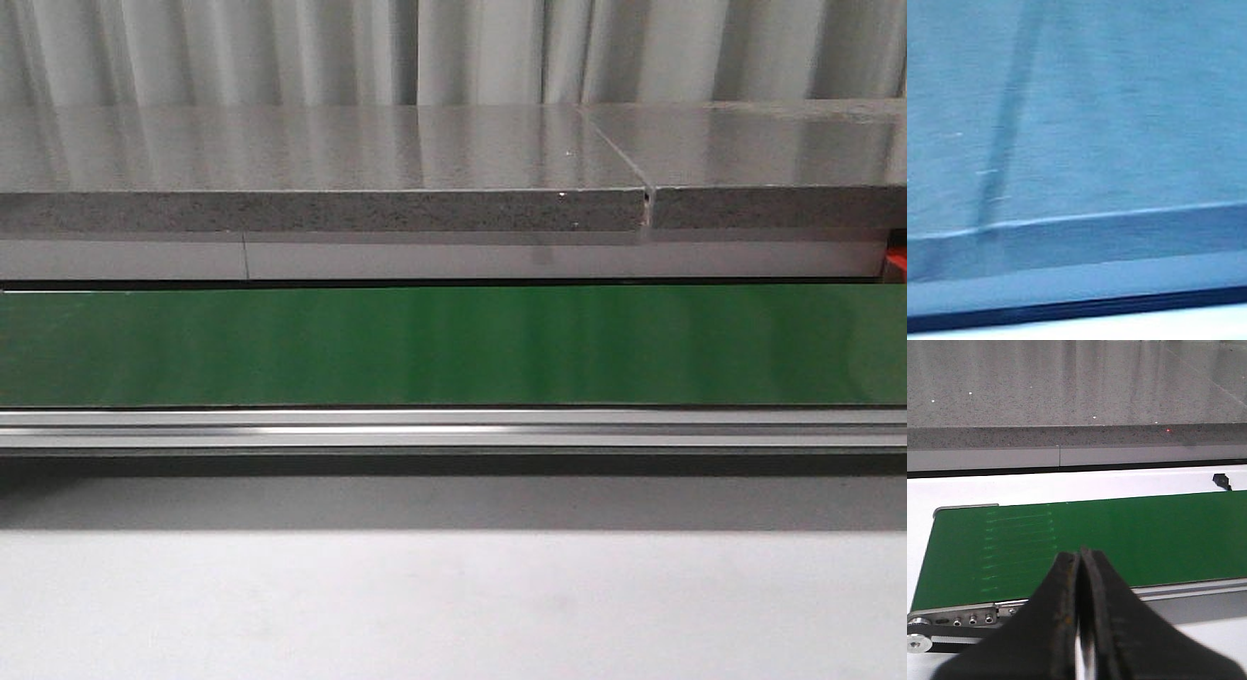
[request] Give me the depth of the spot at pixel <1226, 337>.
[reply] approximately 50.5 cm
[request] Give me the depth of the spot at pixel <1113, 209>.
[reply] approximately 48.0 cm
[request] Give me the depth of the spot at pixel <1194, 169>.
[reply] approximately 49.8 cm
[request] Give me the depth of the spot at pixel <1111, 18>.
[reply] approximately 69.1 cm
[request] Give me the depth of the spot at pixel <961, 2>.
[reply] approximately 76.5 cm
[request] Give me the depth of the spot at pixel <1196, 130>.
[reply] approximately 53.3 cm
